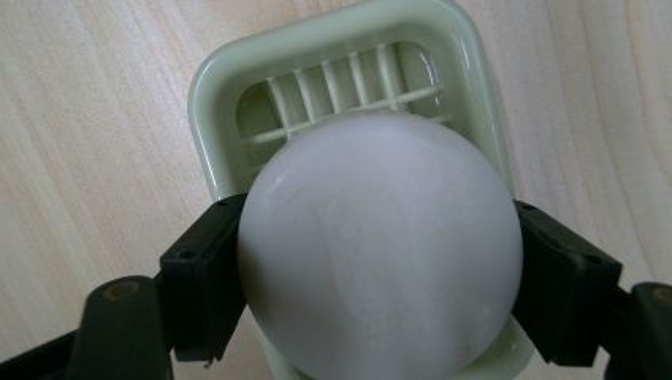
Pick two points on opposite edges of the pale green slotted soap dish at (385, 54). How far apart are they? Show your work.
Actual size ≈ 8.3 cm
Edges: (188, 103), (491, 93)
Size in the image = √((491 - 188)² + (103 - 93)²) = 303 px
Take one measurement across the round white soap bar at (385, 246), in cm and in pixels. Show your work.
Actual size ≈ 6.0 cm
Edges: (240, 246), (520, 246)
Size in the image = 520 - 240 = 280 px
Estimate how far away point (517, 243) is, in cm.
7.4
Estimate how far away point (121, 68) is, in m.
0.129
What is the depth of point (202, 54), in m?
0.126
